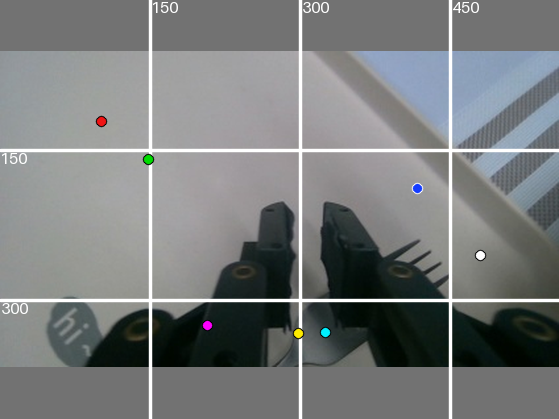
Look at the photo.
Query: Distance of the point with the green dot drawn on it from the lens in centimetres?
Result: about 15.2 centimetres
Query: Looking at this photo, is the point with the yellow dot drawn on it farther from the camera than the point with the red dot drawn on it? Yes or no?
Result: no
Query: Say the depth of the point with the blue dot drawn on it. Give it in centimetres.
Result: about 14.6 centimetres
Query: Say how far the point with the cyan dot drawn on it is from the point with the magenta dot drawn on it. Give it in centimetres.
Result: about 8.1 centimetres
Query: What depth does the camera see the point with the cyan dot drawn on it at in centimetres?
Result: about 12.2 centimetres
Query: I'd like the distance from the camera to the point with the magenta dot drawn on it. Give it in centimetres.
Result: about 5.4 centimetres
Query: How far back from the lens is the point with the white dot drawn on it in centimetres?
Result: about 13.3 centimetres
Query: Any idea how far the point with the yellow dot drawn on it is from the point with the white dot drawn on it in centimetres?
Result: about 9.2 centimetres
